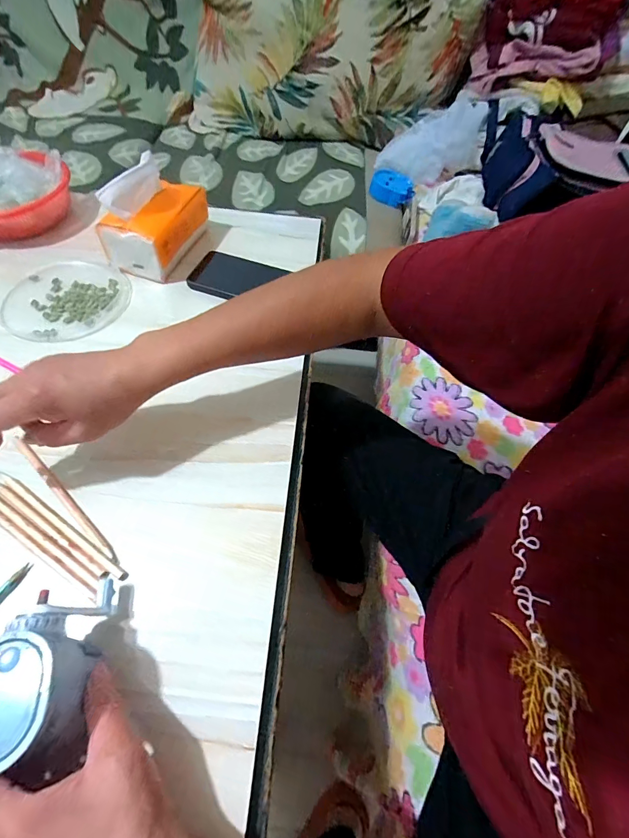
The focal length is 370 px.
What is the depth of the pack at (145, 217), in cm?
49.6
